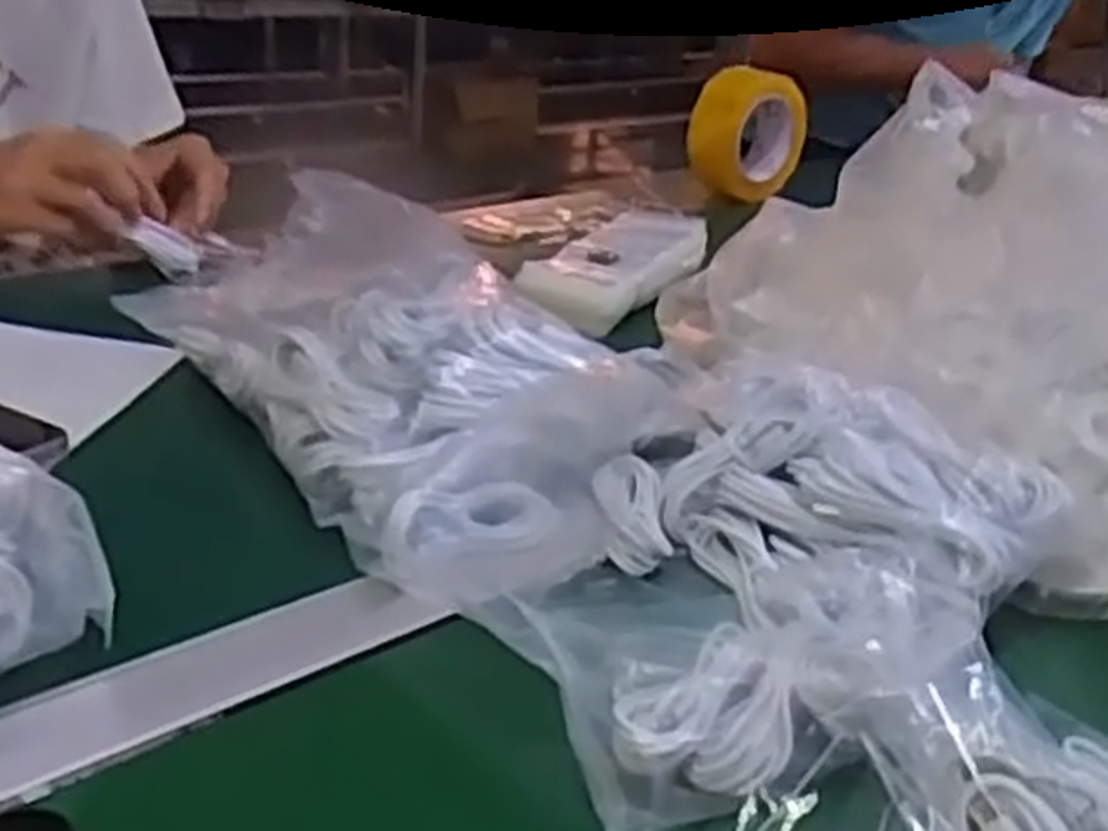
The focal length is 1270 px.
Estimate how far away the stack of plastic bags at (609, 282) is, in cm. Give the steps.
Edge pixels: (539, 304), (704, 220)
Physical size ≈ 13.1 cm
Size in pixels = √((704 - 539)² + (304 - 220)²) = 185 px
Depth = focal length · physical size / size in pixels = 1270 · 13.1 / 185 = 89.9 cm
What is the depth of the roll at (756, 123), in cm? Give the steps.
Edge pixels: (746, 65), (746, 203)
Physical size ≈ 12.9 cm
Size in pixels = 203 - 65 = 138 px
Depth = focal length · physical size / size in pixels = 1270 · 12.9 / 138 = 118.7 cm
